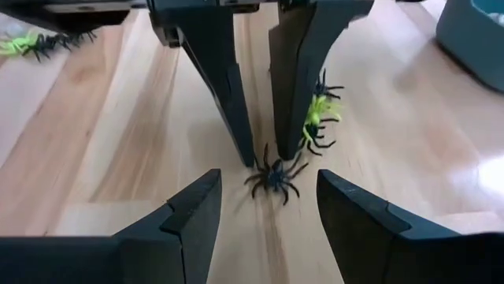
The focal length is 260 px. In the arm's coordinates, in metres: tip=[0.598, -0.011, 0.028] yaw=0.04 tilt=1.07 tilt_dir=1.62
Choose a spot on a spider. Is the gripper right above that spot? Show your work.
Spider: at (274, 177)
Going straight down, the gripper lands at: (273, 203)
Gap right in the image ≈ 0.002 m
Gap up in the image ≈ 0.014 m
Image right, in the arm's axes = (cos(yaw), sin(yaw)) = (cos(0.04), sin(0.04)) = (0.999, 0.040)
Image up, in the arm's axes = (-sin(yaw), cos(yaw)) = (-0.040, 0.999)
Move = gap right × image right + gap up × image up = 0.002 × (0.999, 0.040) + 0.014 × (-0.040, 0.999) = (0.001, 0.014) m
Goal = tip + move = (0.598, -0.011) + (0.001, 0.014) = (0.599, 0.003) m
Distance to move = √(0.001² + 0.014²) = 0.014 m
Lined up (within 0.02 m)? 0.014 < 0.02, so yes
